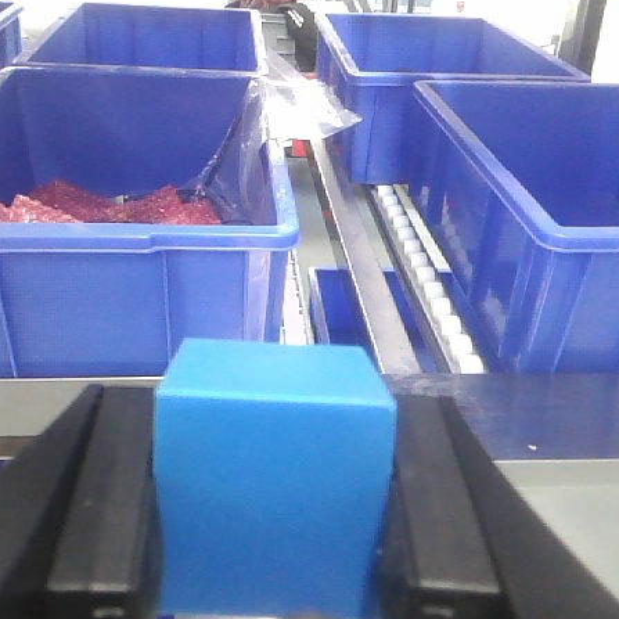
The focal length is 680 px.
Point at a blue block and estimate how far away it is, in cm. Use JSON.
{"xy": [276, 434], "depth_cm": 9.5}
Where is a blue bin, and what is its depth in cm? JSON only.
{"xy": [371, 53], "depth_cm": 133.5}
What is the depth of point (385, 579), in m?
0.097
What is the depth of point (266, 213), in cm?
63.7
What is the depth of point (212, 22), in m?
1.320
